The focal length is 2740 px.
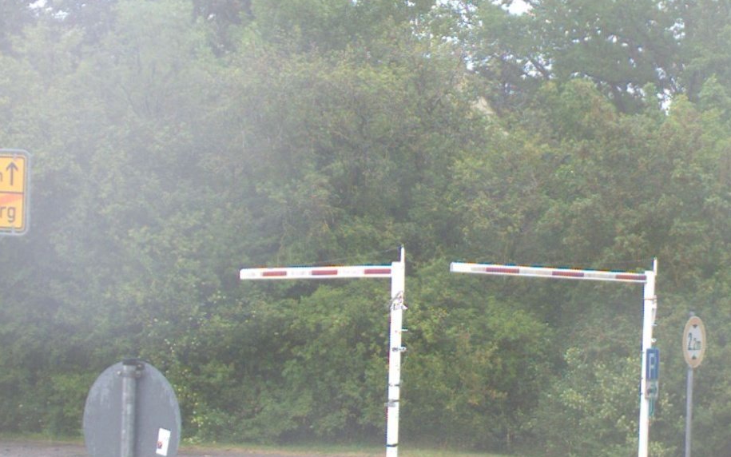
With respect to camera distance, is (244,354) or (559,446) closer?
(559,446)

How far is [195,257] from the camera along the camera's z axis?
41.5 m

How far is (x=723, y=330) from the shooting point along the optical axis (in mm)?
32083

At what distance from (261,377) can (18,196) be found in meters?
19.6

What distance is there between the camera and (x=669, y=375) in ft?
106

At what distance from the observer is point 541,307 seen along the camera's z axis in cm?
4066

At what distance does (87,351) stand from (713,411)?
32.9 feet

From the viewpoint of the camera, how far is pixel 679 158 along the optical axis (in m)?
42.6

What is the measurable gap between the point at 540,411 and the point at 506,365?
1699mm

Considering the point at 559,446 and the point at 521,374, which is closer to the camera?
the point at 559,446

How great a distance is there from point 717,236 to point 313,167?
6.38 metres

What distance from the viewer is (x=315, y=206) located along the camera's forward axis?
4197cm

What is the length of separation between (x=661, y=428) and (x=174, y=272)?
26.0ft

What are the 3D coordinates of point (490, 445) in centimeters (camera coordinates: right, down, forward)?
(176, 305, 3856)

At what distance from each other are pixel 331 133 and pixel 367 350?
12.0ft

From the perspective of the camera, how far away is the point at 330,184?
41455 millimetres

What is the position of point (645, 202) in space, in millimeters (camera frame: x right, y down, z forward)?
(4218, -393, 41205)

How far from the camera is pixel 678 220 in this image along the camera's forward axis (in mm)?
41667

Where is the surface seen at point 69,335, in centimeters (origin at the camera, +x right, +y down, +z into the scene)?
(-461, 165, 4252)

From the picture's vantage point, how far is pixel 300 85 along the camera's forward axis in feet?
136
